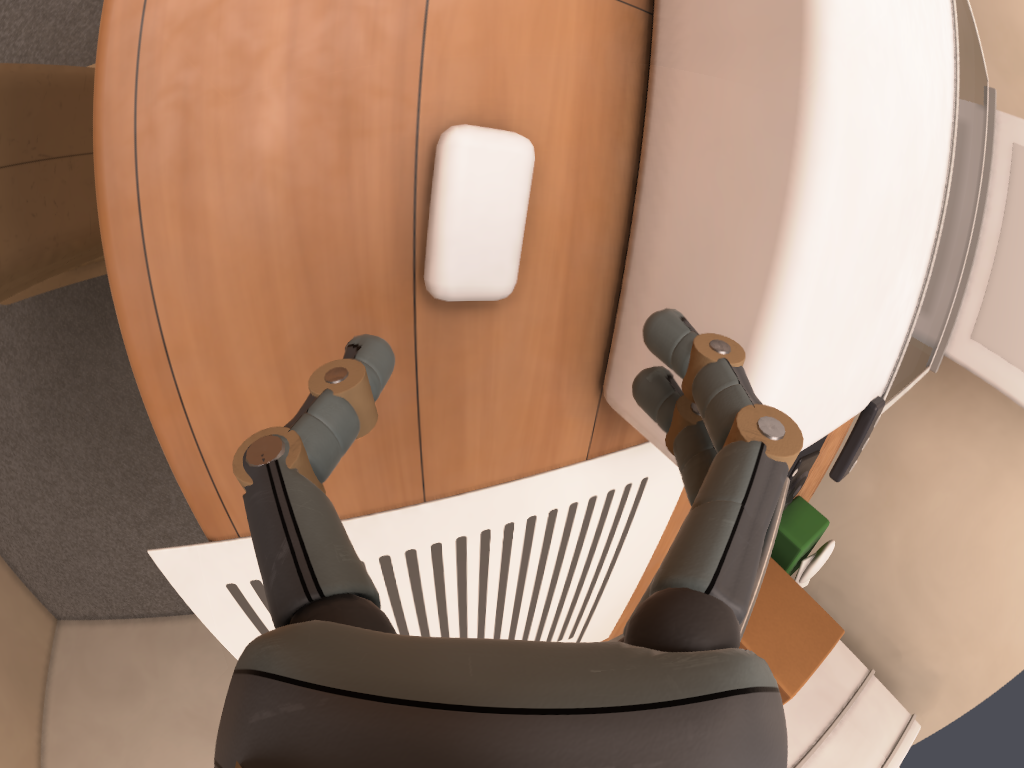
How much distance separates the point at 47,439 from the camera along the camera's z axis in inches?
24.87

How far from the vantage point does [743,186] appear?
0.530 ft

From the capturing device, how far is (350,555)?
0.209 feet

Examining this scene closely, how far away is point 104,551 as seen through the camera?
839 mm

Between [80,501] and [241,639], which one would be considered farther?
[80,501]

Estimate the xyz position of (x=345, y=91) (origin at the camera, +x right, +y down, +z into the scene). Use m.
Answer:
(-0.076, -0.134, 0.150)

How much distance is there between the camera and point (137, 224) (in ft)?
0.432

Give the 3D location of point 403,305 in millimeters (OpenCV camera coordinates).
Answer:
(-58, -42, 217)

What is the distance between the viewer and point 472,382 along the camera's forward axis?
0.855 ft

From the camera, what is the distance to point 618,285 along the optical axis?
27.3 centimetres

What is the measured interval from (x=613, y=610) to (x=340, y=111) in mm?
676

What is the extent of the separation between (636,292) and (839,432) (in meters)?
0.853

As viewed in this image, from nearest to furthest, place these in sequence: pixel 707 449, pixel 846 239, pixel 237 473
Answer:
pixel 237 473
pixel 707 449
pixel 846 239

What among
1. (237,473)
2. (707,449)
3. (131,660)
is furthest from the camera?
(131,660)

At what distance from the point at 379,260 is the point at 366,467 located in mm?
132

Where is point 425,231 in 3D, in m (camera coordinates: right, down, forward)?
(-0.044, -0.078, 0.202)

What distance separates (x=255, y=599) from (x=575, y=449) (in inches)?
11.60

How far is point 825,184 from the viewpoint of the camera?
13.0 centimetres

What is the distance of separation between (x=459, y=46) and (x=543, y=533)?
14.78 inches

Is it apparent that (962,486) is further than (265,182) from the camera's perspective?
Yes

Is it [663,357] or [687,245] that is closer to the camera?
[663,357]

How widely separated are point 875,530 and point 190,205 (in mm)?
1438

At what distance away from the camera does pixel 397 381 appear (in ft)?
0.779
